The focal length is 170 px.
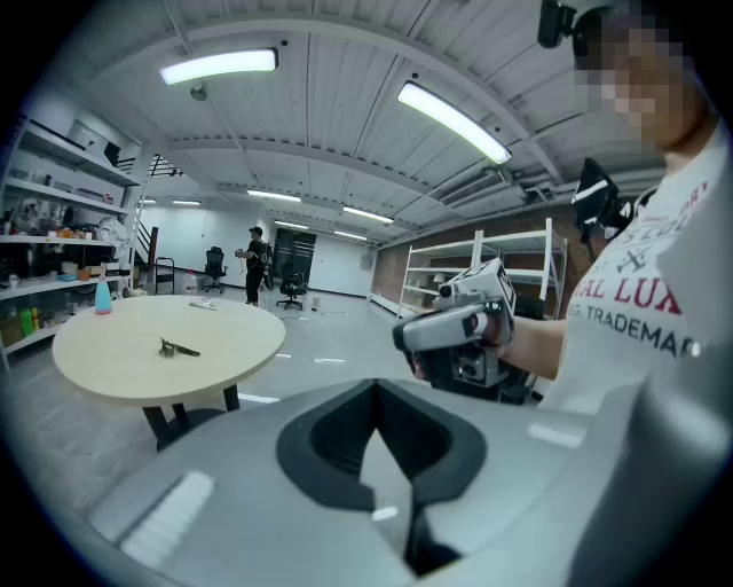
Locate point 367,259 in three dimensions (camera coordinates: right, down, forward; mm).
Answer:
(-12, -1216, 6163)

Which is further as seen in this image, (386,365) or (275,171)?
(275,171)

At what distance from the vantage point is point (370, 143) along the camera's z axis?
195.9cm

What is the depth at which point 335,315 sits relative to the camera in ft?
13.41

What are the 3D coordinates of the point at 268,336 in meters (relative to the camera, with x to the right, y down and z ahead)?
(-0.402, 0.176, 0.638)

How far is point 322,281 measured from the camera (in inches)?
231.77

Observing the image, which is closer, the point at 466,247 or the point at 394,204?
the point at 466,247

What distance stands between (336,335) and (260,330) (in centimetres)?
241.9

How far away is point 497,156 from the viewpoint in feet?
3.96

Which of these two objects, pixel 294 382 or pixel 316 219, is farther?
pixel 316 219

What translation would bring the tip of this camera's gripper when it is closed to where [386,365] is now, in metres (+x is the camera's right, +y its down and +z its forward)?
(0.265, 0.973, 2.239)

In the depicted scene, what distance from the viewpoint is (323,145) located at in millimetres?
2060

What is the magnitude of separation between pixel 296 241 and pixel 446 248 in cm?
481.1

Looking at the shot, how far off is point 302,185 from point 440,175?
2.92 meters

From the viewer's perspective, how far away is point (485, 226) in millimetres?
2705

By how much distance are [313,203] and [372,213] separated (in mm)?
1616

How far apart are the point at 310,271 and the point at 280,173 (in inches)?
130.46

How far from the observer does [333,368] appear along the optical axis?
201.6 centimetres

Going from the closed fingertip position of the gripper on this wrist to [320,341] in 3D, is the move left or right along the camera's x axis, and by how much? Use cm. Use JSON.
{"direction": "left", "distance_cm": 76.3}

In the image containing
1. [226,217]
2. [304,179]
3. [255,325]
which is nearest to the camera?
[255,325]

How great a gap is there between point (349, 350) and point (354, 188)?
3225 millimetres

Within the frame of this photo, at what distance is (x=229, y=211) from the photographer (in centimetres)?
441.4

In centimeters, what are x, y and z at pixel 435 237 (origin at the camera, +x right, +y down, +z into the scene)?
(174.6, -141.7, 413.4)

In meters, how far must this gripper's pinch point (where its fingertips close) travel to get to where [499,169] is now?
2.56

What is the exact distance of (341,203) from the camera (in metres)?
4.25

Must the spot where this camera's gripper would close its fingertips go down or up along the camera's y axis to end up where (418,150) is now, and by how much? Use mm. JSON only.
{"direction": "up", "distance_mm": 2010}

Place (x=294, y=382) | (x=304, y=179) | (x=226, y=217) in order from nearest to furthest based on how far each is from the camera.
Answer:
(x=294, y=382) → (x=304, y=179) → (x=226, y=217)
